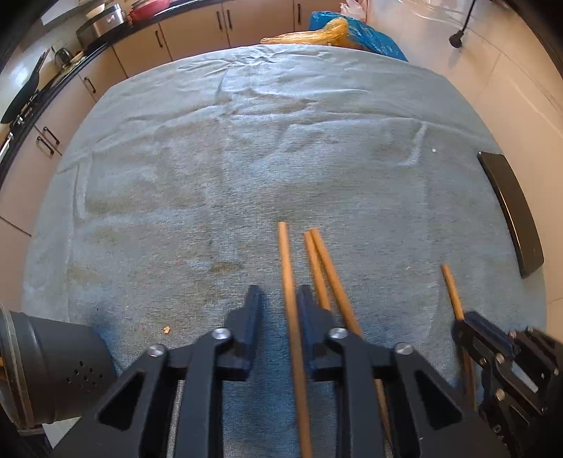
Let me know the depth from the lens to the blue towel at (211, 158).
The estimated depth of the blue towel at (211, 158) from the camera is 16.8 centimetres.
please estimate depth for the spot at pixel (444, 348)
The spot at pixel (444, 348) appears at a camera distance of 10.8 centimetres.
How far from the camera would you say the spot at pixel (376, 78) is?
Along the camera's viewing axis, the spot at pixel (376, 78) is 22.0 centimetres out.
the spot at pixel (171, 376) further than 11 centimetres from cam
no
